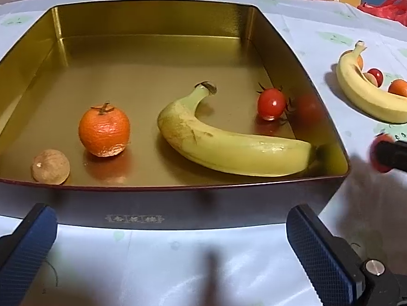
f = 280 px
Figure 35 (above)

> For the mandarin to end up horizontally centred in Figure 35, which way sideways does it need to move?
Right.
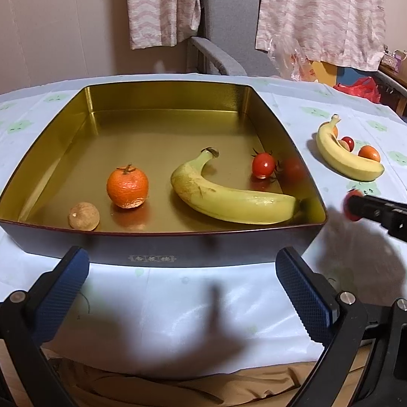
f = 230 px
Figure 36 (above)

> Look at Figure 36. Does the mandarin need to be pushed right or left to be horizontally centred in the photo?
Right.
